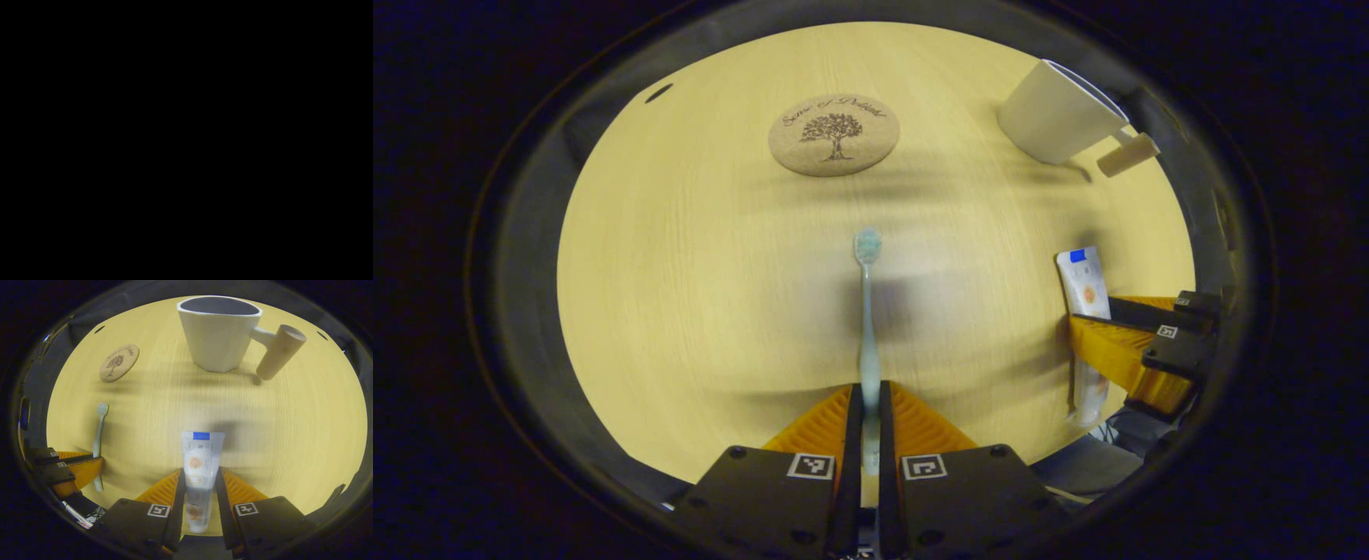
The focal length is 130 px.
Depth estimate for the surface at 258,357, please. I need it in inches. 5.7
Which of the surface at 252,362 and the toothpaste at 197,474 is at the greater distance from the camera? surface at 252,362
What's the distance from my viewpoint to the surface at 177,440 in inches? 5.8
What distance is there between the toothpaste at 197,474 and the surface at 215,523 in inches? 4.3
Quick one: depth of the surface at 120,394 in inches? 6.8
What depth does the camera see the surface at 254,426 at in inches? 5.2
Along the viewing direction, how far away is the surface at 215,523 in inches? 4.7
